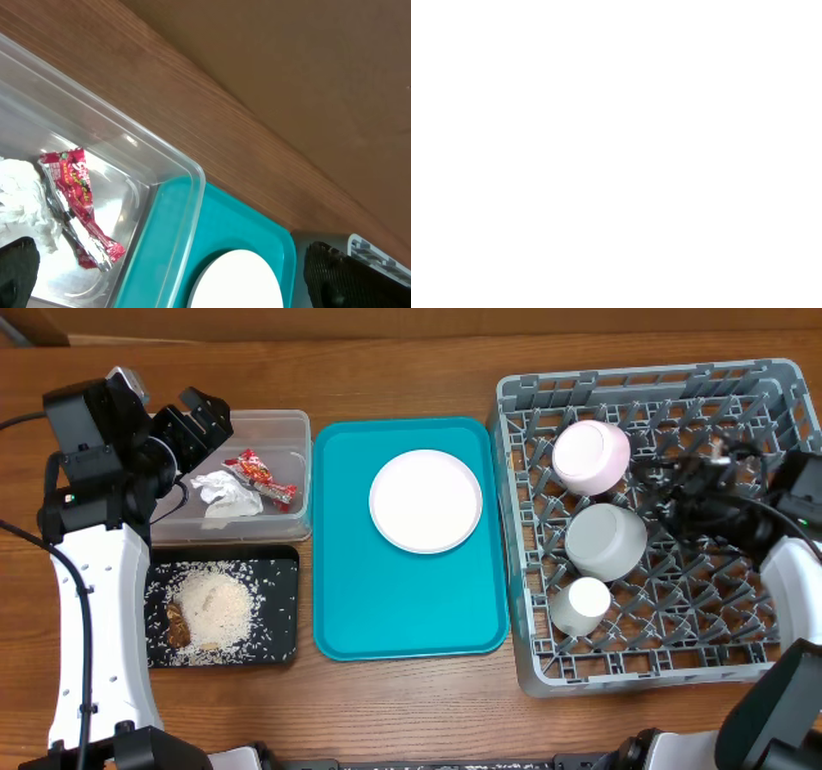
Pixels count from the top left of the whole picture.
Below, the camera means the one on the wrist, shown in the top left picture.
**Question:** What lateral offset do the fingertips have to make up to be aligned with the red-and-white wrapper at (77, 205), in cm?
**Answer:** Something like 9.6 cm left.

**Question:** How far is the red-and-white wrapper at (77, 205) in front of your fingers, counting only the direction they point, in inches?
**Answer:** Roughly 6.3 in.

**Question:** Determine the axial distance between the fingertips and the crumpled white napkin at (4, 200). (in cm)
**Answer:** Something like 14.9 cm.

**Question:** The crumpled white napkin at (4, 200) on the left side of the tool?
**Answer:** Yes

